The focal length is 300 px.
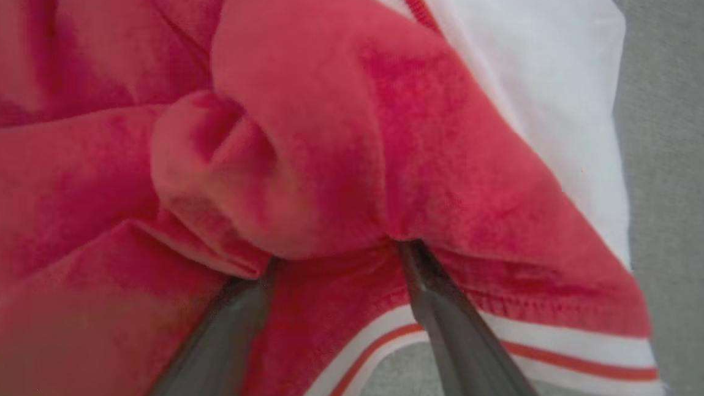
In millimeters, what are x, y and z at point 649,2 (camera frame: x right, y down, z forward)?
(178, -117, 167)

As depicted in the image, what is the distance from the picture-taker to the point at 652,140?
15.2cm

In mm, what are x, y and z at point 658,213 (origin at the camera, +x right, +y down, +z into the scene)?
(154, 8, 148)

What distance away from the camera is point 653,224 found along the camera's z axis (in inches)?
5.76

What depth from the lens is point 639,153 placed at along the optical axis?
0.15 metres

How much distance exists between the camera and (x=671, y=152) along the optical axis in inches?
6.04

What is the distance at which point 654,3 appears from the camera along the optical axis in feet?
0.55

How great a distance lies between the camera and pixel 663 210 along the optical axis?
0.15 meters

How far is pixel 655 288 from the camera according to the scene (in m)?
0.14

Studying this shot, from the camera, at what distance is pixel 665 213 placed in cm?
14.8

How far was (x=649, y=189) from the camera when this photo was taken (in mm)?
148

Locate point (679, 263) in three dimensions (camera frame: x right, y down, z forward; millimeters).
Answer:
(165, 33, 147)
